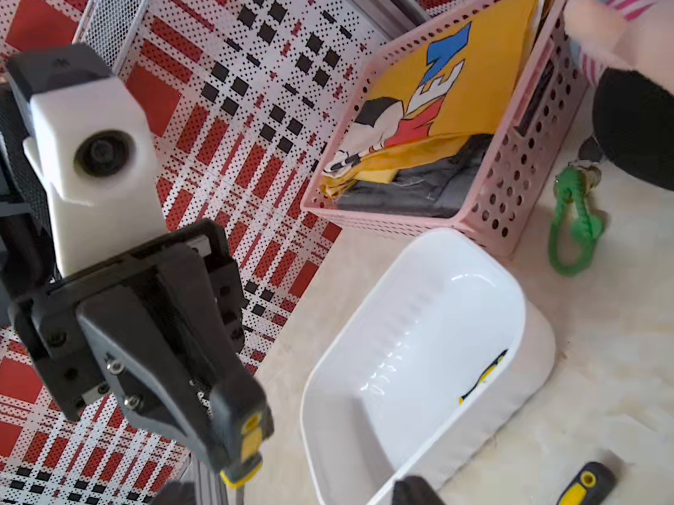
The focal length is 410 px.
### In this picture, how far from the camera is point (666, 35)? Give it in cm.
25.2 cm

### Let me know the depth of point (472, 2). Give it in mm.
493 mm

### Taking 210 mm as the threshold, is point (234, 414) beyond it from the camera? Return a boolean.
false

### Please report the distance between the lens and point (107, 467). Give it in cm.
71.9 cm

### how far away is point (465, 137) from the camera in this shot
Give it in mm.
388 mm

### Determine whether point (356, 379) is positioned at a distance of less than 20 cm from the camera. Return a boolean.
false

